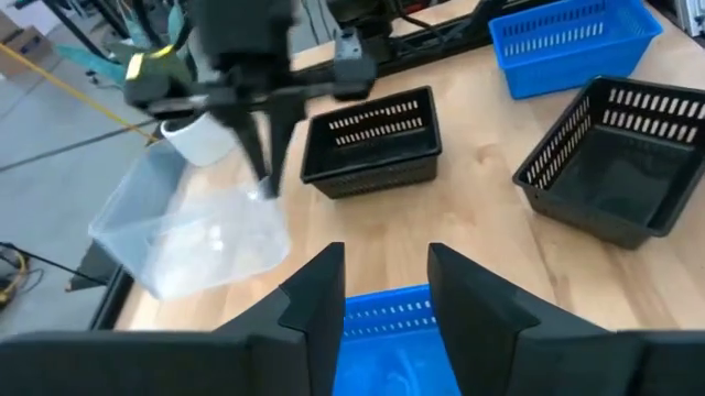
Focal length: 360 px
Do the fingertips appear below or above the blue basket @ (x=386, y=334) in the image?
above
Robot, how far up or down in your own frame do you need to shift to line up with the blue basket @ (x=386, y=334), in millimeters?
down 161 mm
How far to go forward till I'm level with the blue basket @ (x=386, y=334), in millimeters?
roughly 157 mm
